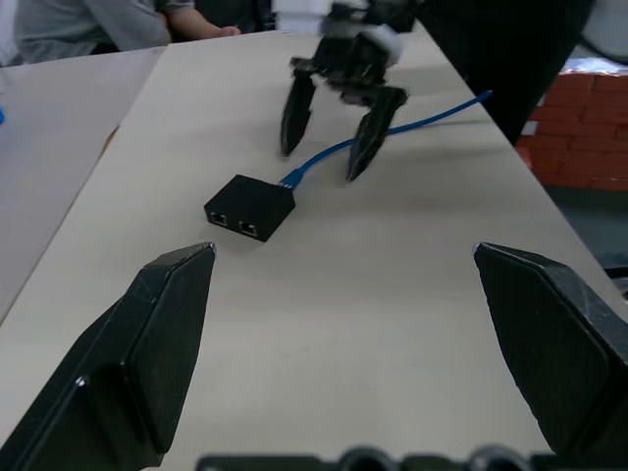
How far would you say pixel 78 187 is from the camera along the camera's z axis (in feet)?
1.163

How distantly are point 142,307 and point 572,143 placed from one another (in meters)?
1.446

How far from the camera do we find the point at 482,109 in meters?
0.370

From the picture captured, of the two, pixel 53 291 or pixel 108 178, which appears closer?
pixel 53 291

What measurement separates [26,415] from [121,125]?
0.446 meters

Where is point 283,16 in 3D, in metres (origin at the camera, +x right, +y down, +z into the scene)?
(-0.020, -0.150, 0.260)

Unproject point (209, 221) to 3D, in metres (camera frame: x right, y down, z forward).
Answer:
(-0.078, -0.013, 0.294)

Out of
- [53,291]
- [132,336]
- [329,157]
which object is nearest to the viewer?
[132,336]

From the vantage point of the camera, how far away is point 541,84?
77.0 centimetres

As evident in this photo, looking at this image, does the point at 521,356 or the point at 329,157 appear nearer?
the point at 521,356

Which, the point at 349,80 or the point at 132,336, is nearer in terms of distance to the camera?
the point at 132,336

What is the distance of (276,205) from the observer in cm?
27.9

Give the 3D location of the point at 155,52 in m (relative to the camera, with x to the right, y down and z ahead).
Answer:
(-0.245, -0.289, 0.597)

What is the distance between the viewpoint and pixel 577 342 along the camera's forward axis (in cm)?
6.4

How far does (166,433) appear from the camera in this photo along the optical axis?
7.0 cm

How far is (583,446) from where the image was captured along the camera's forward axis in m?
0.064

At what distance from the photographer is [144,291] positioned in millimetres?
70

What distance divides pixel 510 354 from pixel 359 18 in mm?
263

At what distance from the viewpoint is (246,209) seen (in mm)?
278

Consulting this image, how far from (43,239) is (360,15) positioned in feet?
0.977

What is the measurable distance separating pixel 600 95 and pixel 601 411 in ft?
4.435

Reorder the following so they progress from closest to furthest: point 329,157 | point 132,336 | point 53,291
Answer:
point 132,336
point 53,291
point 329,157

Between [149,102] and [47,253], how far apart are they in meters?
0.248
